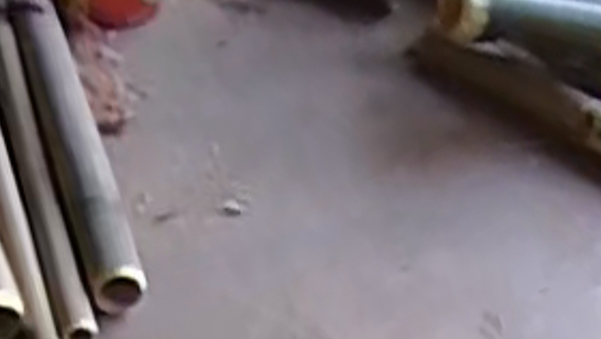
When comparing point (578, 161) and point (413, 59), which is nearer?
point (578, 161)

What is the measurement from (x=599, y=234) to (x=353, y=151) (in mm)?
275

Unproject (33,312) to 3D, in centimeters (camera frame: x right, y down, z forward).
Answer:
(-22.0, 11.8, 107.3)

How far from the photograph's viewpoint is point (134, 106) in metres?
1.420

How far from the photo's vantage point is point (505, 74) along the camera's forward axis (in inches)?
56.75

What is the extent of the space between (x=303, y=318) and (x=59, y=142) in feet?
0.951

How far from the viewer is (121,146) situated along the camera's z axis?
4.355ft

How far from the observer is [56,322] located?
3.519 ft

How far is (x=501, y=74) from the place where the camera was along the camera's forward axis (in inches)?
56.59

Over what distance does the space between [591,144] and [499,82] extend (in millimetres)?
125

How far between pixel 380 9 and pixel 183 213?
51.7 centimetres

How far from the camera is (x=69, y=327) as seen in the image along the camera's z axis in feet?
3.506

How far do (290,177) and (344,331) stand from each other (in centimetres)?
27.3

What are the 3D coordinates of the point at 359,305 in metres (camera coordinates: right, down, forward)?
(0.052, 0.119, 1.126)

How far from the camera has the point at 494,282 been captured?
123.3 cm

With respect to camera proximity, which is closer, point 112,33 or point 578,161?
point 578,161

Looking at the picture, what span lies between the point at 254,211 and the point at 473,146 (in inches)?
10.84

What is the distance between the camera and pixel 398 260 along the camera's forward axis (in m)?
1.247

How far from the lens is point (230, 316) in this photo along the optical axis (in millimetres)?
1105

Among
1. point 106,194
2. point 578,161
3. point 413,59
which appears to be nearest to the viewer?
point 106,194

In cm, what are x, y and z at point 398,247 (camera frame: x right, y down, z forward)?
(9.6, 7.7, 126.4)

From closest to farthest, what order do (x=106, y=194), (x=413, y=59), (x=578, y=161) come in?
1. (x=106, y=194)
2. (x=578, y=161)
3. (x=413, y=59)

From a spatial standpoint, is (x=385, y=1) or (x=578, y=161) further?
(x=385, y=1)
